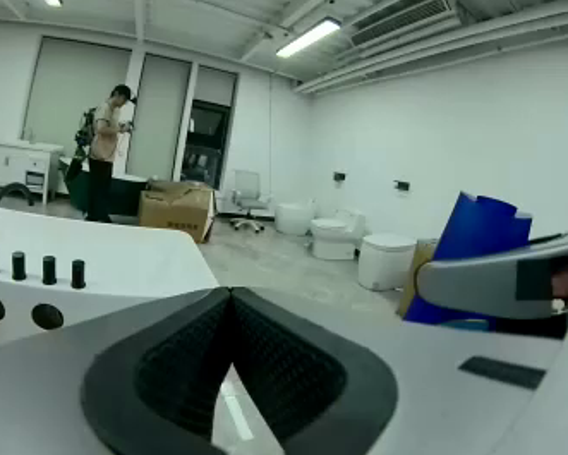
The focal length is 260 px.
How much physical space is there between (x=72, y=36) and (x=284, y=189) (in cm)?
460.8

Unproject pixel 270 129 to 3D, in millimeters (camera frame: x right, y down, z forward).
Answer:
(-212, -1753, 4456)

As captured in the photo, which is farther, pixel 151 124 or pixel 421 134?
pixel 151 124

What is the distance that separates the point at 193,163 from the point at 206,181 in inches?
15.72

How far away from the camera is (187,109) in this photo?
3735 mm

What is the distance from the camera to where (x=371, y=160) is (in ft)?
11.722

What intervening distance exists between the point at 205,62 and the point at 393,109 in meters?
3.108

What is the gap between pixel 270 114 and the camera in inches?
172.40

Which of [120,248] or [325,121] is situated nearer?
[120,248]

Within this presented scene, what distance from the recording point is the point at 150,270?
0.950m

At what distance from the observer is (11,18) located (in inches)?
66.03

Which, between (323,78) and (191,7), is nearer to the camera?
(191,7)

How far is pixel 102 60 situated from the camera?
2.869 metres

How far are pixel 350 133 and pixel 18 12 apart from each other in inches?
214.14

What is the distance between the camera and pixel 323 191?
172.87 inches

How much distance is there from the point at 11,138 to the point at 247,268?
4.093m

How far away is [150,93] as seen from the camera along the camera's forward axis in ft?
11.248

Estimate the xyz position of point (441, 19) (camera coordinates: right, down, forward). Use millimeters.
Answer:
(1724, -1945, 1979)

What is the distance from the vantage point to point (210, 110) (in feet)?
13.234

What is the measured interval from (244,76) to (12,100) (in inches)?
156.35

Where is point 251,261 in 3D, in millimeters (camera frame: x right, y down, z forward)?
(-342, 374, 2817)
